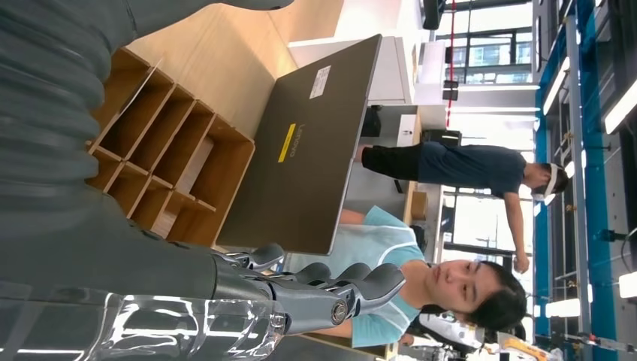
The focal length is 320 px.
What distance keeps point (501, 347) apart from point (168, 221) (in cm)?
202.4

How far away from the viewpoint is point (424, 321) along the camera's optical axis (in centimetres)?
199.2

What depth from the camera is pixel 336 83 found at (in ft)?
1.698

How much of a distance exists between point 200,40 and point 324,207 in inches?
12.31

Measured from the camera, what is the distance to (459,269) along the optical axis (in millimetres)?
832

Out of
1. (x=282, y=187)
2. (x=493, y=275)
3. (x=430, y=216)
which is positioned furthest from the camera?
(x=430, y=216)

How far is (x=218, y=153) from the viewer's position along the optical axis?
1.319 feet

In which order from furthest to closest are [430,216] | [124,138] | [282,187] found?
1. [430,216]
2. [282,187]
3. [124,138]

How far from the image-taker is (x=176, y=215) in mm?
363

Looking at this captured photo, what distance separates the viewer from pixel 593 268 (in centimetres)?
362.0

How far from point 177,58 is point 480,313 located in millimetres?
868

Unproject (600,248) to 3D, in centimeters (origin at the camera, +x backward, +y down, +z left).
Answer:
(-365.9, 73.2, -323.7)

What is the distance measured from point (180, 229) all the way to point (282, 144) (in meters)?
0.234

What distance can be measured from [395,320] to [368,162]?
1.773 m

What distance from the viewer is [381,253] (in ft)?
3.089

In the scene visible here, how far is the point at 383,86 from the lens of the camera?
735 millimetres

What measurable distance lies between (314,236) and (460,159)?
208.1cm

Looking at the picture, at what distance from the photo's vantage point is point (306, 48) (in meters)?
0.696

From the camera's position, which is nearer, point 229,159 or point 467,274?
point 229,159

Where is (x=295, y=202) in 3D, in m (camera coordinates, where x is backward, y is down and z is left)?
(-0.445, 0.025, 0.030)

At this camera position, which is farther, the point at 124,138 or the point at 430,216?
the point at 430,216

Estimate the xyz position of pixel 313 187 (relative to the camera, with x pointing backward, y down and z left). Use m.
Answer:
(-0.438, 0.004, 0.005)

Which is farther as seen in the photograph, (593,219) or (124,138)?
(593,219)
